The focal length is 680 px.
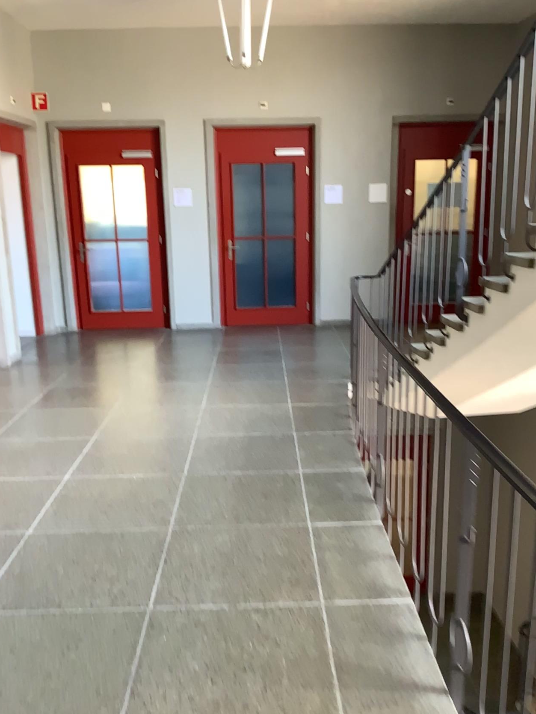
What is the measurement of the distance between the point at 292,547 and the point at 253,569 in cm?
27

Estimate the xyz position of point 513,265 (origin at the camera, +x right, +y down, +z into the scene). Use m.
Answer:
(1.27, -0.47, 3.52)

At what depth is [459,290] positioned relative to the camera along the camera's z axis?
441 cm

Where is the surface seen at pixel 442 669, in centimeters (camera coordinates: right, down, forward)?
(60, 107, 233)

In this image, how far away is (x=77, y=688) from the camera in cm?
227

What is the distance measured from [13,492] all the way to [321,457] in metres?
1.82

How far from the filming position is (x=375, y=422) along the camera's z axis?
3496 millimetres

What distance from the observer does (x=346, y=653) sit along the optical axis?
2.43 meters

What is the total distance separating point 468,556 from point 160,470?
2.46 meters

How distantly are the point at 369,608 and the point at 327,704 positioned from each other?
0.57 metres

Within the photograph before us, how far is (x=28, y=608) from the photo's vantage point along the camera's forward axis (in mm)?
2720

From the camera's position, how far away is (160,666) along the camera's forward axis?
7.81 feet

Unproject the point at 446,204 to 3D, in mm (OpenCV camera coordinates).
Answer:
(1164, -997, 4452)

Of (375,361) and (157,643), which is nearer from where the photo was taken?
(157,643)

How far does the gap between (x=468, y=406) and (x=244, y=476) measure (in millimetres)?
1838

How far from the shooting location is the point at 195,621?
8.63 ft

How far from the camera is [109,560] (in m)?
3.08

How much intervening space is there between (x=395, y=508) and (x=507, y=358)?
1.47m

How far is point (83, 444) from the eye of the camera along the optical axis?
4.51 metres
